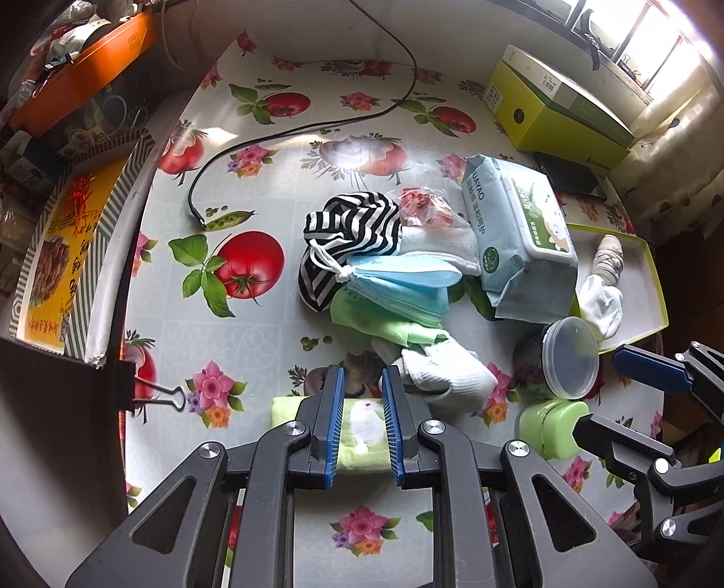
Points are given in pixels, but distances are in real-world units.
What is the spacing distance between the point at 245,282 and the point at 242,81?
32.6 centimetres

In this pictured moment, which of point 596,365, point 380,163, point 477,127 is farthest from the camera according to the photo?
point 477,127

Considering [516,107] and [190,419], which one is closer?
[190,419]

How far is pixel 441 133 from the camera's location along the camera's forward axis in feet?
1.035

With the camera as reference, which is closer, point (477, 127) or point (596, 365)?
point (596, 365)

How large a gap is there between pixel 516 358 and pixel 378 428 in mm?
150

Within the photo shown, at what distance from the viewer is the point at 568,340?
0.596ft

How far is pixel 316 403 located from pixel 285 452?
0.028 meters

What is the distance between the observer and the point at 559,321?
18.8 cm

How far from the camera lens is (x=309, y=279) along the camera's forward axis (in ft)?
0.723

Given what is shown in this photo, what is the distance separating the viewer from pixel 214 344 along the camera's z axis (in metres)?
0.216

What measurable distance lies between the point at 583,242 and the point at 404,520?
39.4 centimetres

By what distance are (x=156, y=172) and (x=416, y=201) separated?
0.282 m

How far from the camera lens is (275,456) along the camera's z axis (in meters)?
0.066

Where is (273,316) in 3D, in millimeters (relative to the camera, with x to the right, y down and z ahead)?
(-74, 11, 227)

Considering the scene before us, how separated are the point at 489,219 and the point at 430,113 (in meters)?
0.223

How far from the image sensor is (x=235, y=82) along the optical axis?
0.280 m

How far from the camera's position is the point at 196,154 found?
25.6 cm

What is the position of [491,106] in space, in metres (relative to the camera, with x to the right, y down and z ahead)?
(0.225, -0.338, 0.348)

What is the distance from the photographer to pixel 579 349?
7.16 inches

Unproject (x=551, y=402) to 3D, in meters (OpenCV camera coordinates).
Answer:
(0.167, 0.086, 0.189)

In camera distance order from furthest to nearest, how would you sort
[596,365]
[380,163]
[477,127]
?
[477,127]
[380,163]
[596,365]

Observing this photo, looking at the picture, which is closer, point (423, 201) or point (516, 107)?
point (423, 201)
